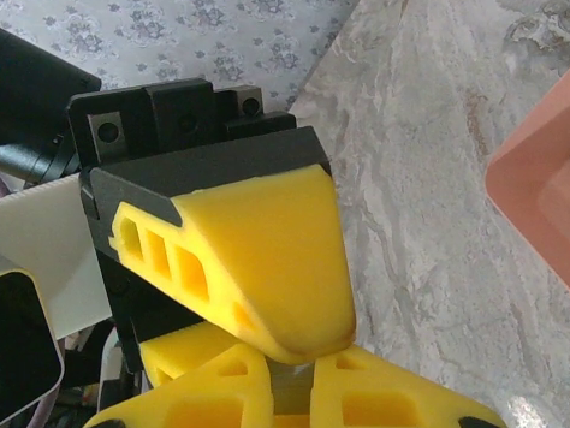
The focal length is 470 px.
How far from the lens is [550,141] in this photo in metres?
0.274

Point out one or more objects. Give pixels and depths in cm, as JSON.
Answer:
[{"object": "pink tray", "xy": [556, 159], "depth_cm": 28.1}]

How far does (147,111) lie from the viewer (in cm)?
14.1

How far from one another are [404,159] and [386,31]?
19.4cm

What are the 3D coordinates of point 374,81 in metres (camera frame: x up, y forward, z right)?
(0.147, 0.512, 0.099)

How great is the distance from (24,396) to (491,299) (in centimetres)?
26.2

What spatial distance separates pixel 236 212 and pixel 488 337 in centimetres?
25.5

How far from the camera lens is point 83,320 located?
0.157 m

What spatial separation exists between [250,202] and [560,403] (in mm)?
236

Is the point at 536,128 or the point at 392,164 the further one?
the point at 392,164

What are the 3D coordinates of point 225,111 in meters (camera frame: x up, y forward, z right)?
(0.034, 0.152, -0.019)

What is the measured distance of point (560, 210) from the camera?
0.274m

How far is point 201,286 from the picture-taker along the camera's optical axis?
9.7 cm

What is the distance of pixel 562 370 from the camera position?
0.248m

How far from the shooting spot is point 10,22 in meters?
0.597

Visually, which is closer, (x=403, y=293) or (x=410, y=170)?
(x=403, y=293)

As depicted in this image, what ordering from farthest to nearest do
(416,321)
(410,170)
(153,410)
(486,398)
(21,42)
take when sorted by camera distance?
(410,170) → (416,321) → (486,398) → (21,42) → (153,410)

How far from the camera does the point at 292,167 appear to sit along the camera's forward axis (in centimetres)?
9.9
